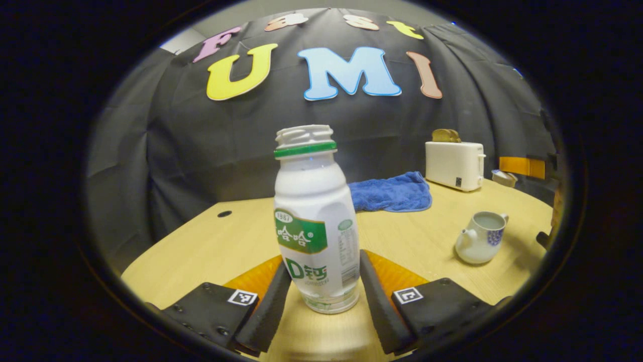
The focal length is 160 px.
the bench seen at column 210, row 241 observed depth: 30.3 centimeters
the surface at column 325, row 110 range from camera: 49.5 centimeters
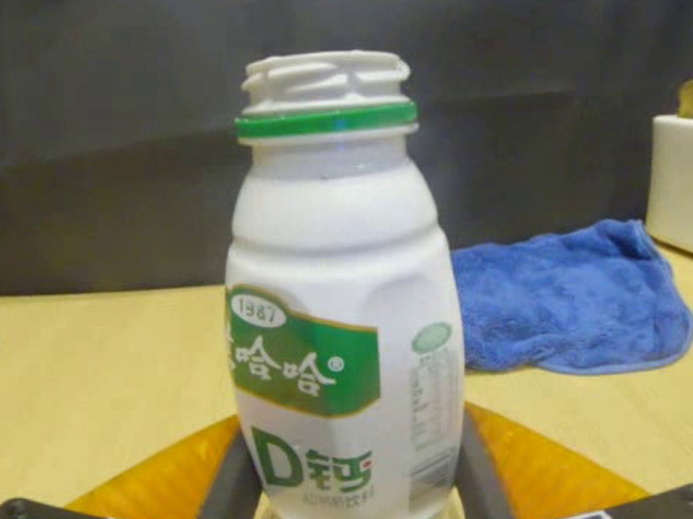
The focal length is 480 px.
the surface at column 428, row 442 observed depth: 10.4 centimeters
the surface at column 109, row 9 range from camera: 33.2 centimeters
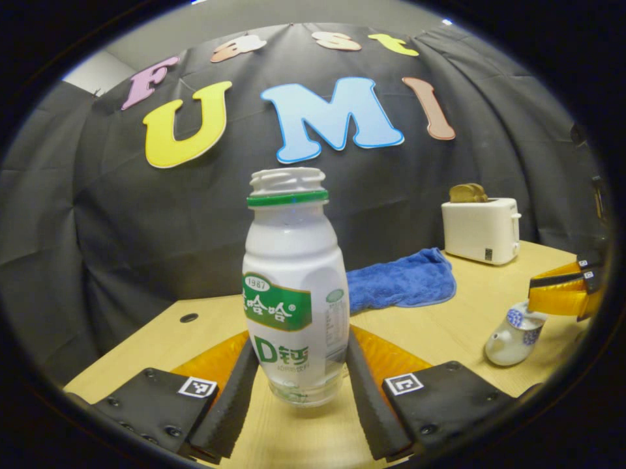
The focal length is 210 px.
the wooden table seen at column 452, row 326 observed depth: 24.8 centimeters
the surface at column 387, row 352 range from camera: 9.3 centimeters
